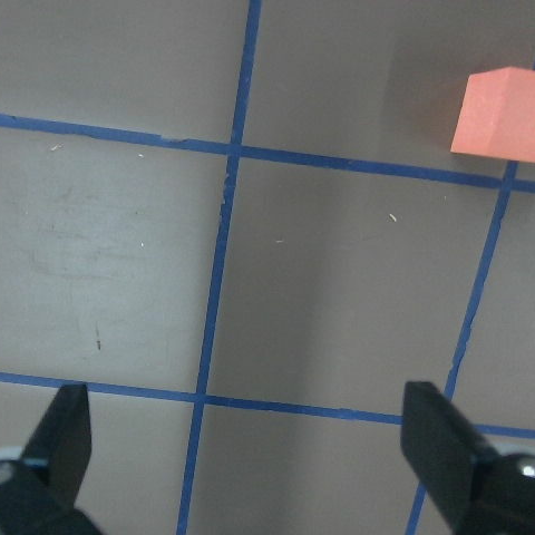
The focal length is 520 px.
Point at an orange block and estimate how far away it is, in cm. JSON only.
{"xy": [506, 119], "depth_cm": 38.2}
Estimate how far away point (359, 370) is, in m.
0.501
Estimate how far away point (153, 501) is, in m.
0.540
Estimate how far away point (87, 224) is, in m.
0.463
